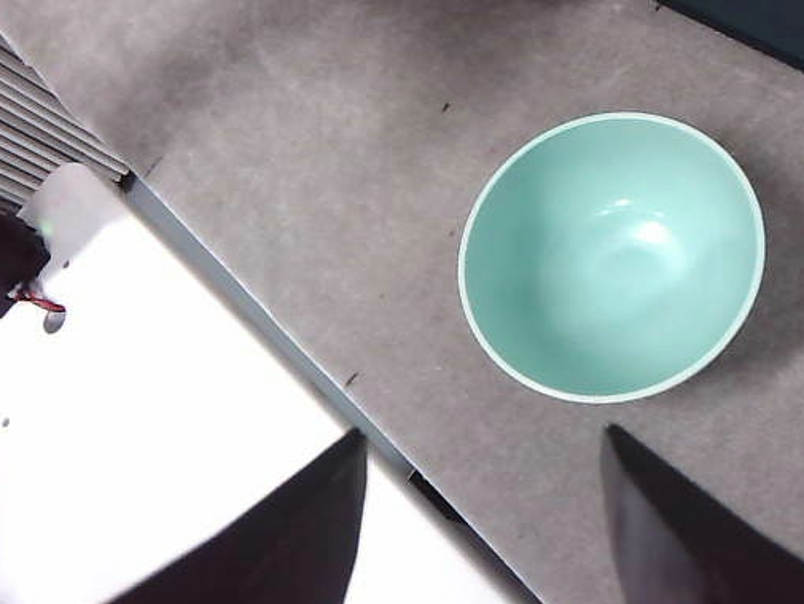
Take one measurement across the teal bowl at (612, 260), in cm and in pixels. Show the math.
Real size ≈ 12.2 cm
Edge pixels: (459, 258), (763, 258)
Size in pixels = 763 − 459 = 304 px
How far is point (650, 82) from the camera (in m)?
0.36
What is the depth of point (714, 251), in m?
0.30
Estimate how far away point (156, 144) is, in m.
0.48
